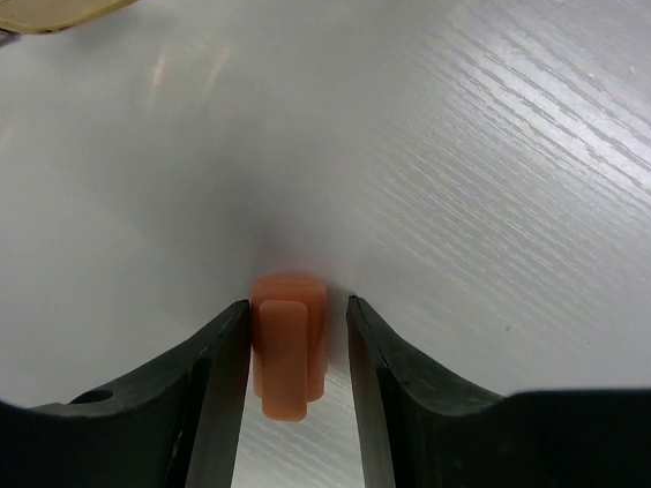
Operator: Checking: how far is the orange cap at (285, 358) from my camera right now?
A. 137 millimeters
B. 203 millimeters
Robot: A. 137 millimeters
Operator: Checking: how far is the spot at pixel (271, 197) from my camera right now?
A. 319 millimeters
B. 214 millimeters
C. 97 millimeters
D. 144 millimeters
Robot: D. 144 millimeters
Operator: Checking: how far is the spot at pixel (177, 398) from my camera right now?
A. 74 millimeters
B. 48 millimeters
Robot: A. 74 millimeters
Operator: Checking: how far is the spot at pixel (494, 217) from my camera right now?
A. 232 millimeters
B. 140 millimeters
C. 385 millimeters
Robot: B. 140 millimeters
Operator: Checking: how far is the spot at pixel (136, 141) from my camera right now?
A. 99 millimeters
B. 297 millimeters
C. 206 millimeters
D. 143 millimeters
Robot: D. 143 millimeters
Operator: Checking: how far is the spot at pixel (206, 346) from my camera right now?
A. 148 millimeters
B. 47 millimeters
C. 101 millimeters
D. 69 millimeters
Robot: C. 101 millimeters
